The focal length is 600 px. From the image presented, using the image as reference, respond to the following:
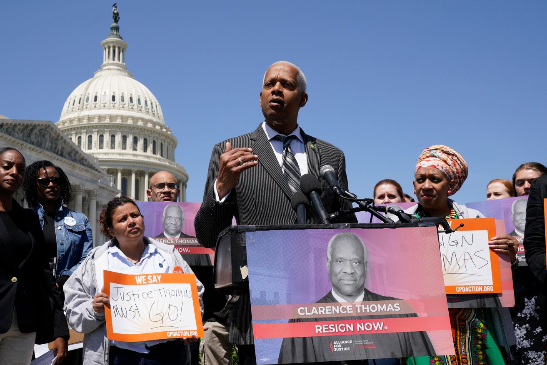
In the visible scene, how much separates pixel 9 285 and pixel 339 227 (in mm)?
2472

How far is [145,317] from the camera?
3.56 m

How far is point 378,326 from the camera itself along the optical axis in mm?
1912

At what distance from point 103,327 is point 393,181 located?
3.85 m

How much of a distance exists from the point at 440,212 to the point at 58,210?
3.15 m

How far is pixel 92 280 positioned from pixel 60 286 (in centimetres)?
92

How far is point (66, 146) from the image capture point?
53.2m

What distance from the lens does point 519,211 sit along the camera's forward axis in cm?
514

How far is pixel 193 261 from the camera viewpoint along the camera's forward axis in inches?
234

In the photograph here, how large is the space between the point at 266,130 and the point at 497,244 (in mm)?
1485

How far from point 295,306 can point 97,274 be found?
2399mm

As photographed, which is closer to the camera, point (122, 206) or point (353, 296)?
point (353, 296)

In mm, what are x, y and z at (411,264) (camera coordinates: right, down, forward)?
(457, 272, 1988)

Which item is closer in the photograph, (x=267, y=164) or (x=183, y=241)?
(x=267, y=164)

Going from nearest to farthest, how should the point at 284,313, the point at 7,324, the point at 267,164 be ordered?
the point at 284,313
the point at 267,164
the point at 7,324

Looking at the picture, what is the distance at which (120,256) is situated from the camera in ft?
13.3

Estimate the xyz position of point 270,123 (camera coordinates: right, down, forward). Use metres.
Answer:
(-0.01, -0.27, 2.80)

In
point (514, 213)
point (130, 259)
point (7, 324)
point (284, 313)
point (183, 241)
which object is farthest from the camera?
point (183, 241)

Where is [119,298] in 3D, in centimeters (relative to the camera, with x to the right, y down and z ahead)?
(-92, 69, 359)

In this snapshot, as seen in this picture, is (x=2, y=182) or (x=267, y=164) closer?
(x=267, y=164)

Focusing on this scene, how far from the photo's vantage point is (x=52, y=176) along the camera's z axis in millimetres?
5036

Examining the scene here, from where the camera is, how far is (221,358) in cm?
529

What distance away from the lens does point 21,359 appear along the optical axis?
143 inches
